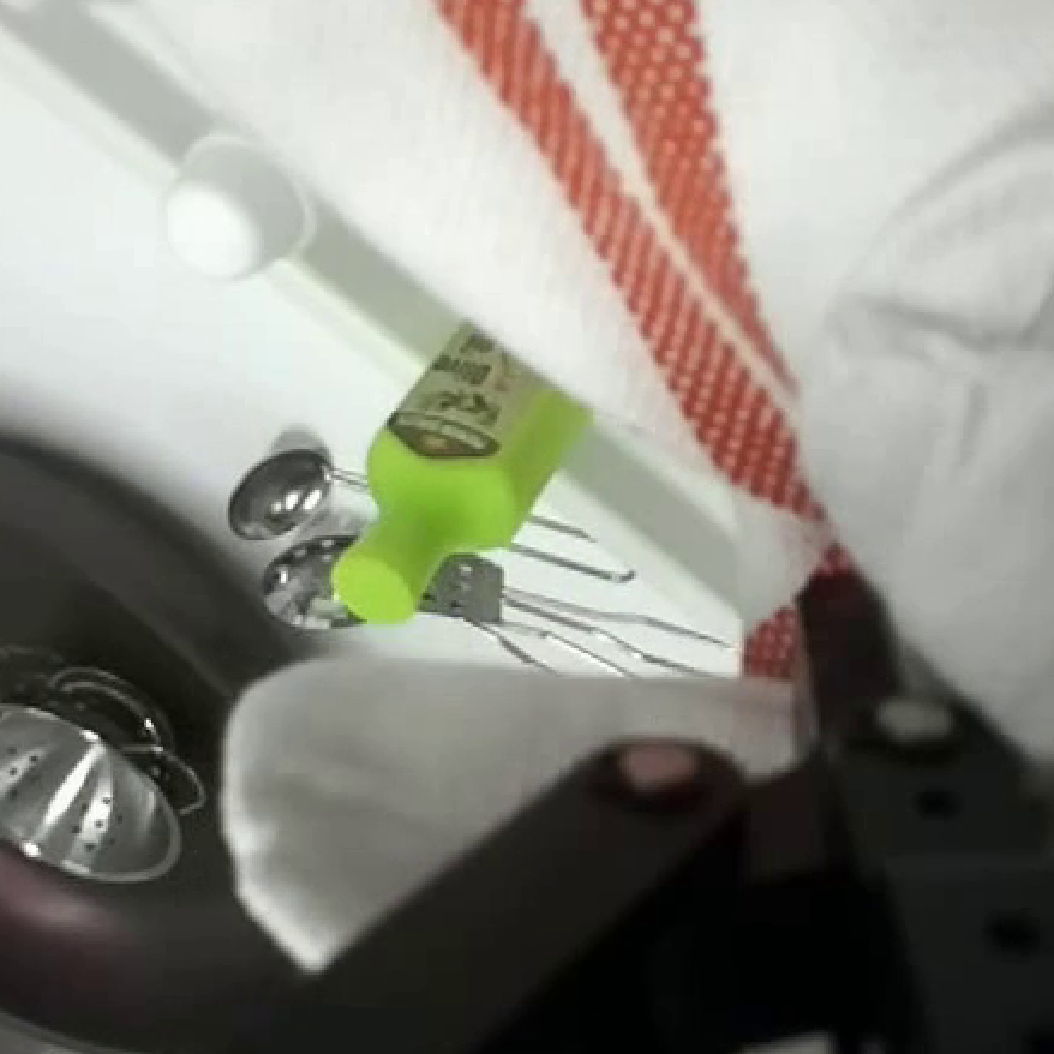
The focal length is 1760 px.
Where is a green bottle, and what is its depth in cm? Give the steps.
Position in the image: (464, 454)
Endpoints: (373, 439), (509, 541)
Size in the image = √((509 − 373)² + (541 − 439)²) = 170 px
Physical size ≈ 4.2 cm
Distance = focal length × physical size ÷ size in the image = 1760 × 4.2 ÷ 170 = 43.5 cm
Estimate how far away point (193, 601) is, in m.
0.598
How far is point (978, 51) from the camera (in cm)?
14.1
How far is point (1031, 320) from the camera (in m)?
0.140
